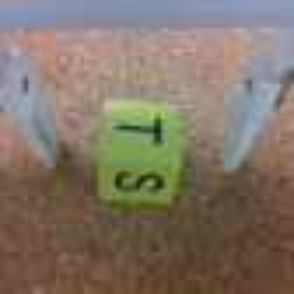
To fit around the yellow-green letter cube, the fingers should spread 0.033 m.
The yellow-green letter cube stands 0.034 m high.
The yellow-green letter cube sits 0.154 m from the camera.
